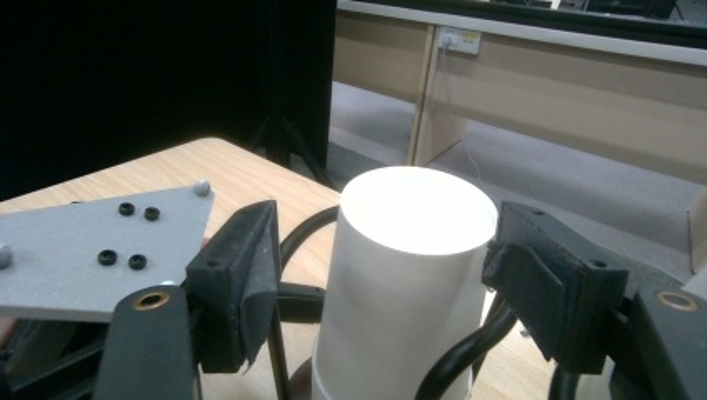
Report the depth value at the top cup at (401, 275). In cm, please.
Roughly 11.1 centimetres from the viewpoint.
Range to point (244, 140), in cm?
Close to 141.4 centimetres.
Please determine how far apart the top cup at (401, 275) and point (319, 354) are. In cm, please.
I'd say 6.8 centimetres.
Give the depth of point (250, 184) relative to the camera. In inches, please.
About 16.4 inches.
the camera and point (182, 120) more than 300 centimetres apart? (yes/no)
No.
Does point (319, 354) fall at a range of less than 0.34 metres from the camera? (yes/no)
Yes.
